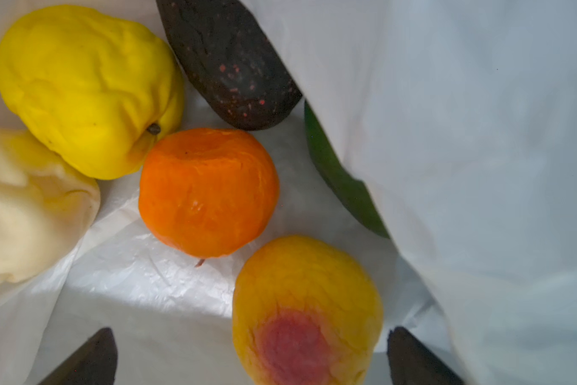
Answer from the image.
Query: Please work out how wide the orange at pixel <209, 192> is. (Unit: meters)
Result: 0.06
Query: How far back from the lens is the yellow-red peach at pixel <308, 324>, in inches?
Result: 4
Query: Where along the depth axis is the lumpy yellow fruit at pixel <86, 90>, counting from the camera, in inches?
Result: 4
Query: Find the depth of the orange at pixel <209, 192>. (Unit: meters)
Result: 0.11
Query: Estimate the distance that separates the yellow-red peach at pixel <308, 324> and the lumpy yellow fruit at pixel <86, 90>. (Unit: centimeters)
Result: 12
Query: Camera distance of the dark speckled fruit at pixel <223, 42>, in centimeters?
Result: 11
